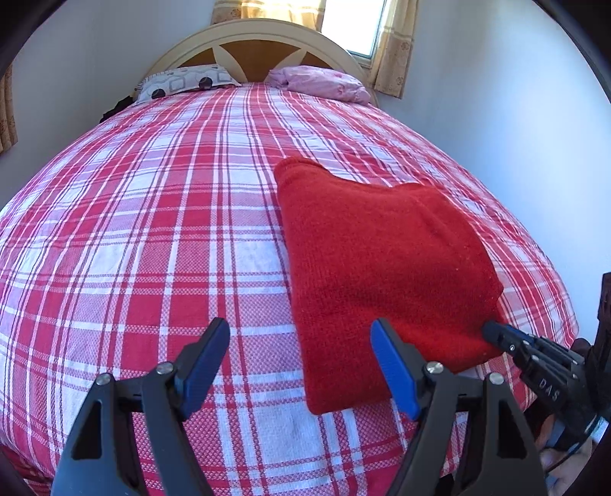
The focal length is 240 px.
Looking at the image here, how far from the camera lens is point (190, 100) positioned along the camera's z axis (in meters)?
0.748

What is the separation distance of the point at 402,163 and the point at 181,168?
0.479 metres

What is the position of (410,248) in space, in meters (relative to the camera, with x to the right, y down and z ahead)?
(0.086, -0.008, 0.165)

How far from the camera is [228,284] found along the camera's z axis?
0.649 ft

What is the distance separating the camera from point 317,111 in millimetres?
727

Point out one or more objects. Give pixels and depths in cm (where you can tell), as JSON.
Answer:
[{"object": "patterned pillow", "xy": [187, 80], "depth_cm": 88.5}, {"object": "curtained window", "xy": [389, 46]}, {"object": "red plaid bedspread", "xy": [152, 237], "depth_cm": 22.1}, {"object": "folded red knit garment", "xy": [377, 267], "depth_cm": 15.2}, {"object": "cream arched headboard", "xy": [259, 42]}, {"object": "pink pillow", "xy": [320, 82], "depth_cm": 103.3}]

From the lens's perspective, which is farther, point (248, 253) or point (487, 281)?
point (248, 253)

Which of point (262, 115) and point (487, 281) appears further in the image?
point (262, 115)

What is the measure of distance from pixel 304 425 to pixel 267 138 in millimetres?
501

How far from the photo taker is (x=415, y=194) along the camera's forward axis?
0.244 meters

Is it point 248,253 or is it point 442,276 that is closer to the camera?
point 442,276

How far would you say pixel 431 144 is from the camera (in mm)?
804

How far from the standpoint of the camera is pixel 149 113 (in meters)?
0.606

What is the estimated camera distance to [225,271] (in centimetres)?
20.7

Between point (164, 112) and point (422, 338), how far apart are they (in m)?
0.927

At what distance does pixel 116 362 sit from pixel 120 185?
0.292 m

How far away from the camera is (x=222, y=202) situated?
0.278 m

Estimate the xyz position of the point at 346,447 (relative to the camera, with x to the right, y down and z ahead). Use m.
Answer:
(0.033, 0.128, 0.119)
